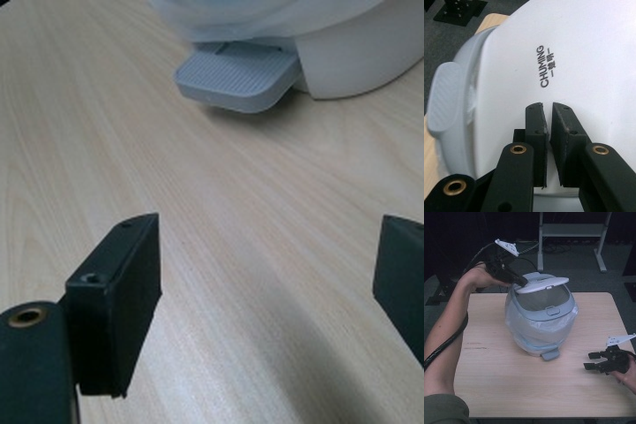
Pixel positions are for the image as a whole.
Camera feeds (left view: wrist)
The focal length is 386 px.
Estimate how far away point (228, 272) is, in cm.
16.8
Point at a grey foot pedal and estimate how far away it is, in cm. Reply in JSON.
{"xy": [237, 80], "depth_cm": 19.3}
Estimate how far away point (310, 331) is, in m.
0.14
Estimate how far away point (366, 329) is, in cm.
13.6
